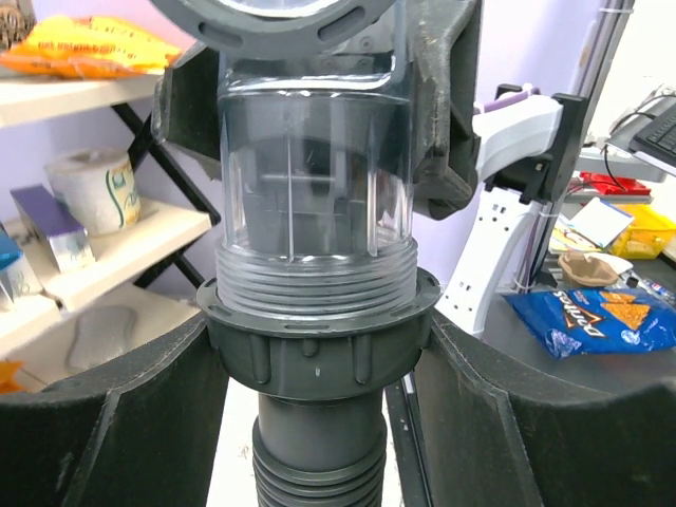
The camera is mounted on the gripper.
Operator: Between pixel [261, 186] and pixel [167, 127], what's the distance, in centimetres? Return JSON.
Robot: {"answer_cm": 2.3}
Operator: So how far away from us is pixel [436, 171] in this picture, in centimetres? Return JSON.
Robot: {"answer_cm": 8.7}
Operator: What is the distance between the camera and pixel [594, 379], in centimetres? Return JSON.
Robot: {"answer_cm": 66.5}
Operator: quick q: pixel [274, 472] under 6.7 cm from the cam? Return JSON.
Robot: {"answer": false}
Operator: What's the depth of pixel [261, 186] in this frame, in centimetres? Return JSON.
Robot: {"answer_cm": 9.3}
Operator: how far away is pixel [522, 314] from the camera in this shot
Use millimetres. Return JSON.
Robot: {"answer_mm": 773}
